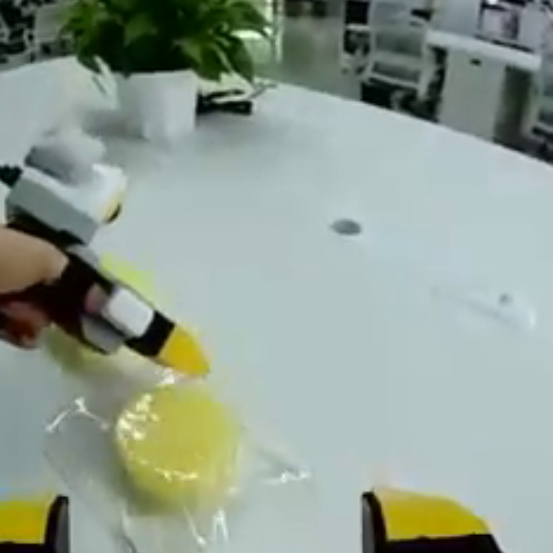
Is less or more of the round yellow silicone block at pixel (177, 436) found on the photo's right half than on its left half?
Less.
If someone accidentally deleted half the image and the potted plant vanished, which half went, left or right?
Left.
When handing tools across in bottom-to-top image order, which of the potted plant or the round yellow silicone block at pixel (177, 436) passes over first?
The round yellow silicone block.
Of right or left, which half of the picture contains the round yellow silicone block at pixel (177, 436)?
Left.
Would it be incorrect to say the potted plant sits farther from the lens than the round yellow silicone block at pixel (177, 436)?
No.
